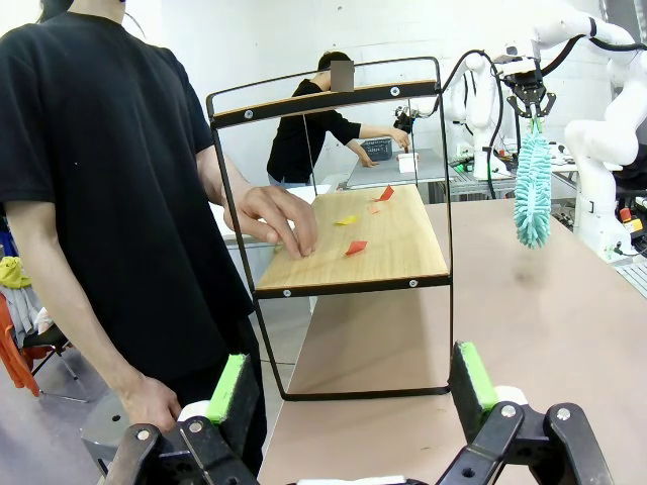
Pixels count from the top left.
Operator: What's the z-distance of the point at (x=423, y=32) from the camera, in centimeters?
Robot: Roughly 295.8 centimeters.
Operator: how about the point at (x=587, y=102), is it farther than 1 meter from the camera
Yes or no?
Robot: yes
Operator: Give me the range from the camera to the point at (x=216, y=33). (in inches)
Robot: 95.1 inches from the camera.
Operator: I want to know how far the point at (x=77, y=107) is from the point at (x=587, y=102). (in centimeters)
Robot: Roughly 417.4 centimeters.
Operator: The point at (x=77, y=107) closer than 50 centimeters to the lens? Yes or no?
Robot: yes
